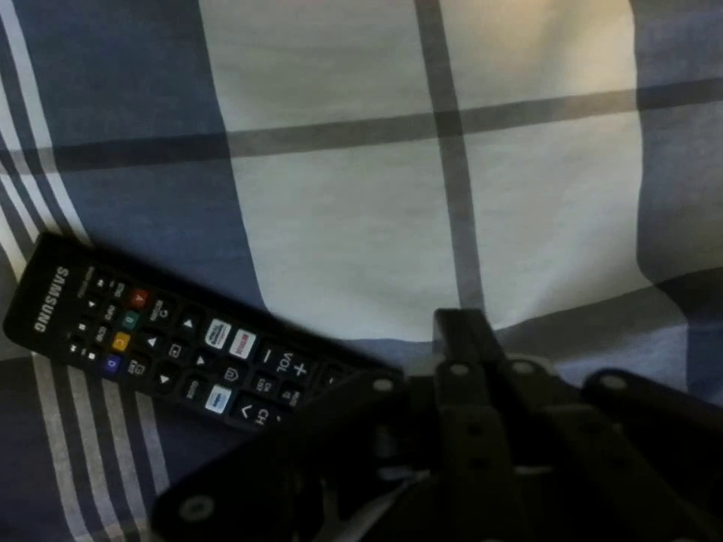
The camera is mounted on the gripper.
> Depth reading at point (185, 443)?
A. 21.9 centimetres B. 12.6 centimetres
A. 21.9 centimetres
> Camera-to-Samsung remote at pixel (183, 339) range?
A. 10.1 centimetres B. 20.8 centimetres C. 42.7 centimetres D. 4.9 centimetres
B. 20.8 centimetres
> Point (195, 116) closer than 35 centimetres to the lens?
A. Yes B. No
A. Yes
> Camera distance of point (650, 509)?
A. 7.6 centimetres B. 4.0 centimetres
A. 7.6 centimetres
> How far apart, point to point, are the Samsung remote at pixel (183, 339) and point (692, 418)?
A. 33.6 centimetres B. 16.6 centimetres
B. 16.6 centimetres
